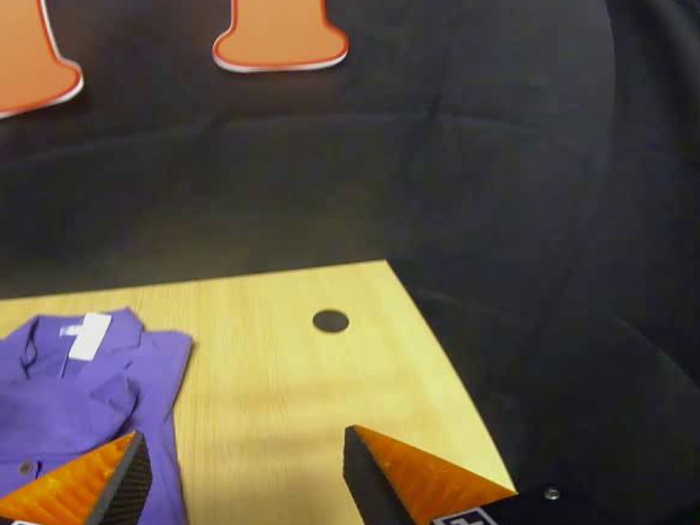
**Question:** If I drew a straight line from the surface at <250, 241> to the surface at <505, 99>, how long would it be?
**Answer:** About 0.483 m

**Question:** How do the surface at <244, 283> and the surface at <29, 511> compare, which is closer to the camera?
**Answer:** The surface at <29, 511>

**Question:** Which one is closer to the lens, the surface at <25, 109> or the surface at <56, 272>, in this image?
**Answer:** The surface at <25, 109>

**Question:** How far off is the surface at <505, 99> from whoever took this picture?
**Answer:** About 0.516 m

**Question:** What is the depth value of the surface at <250, 241>?
**Answer:** About 0.598 m

**Question:** Estimate the camera's range to the surface at <475, 134>.
**Answer:** About 0.552 m

**Question:** What is the true 3D distance from the surface at <56, 272> to the surface at <25, 109>?
**Answer:** About 0.338 m

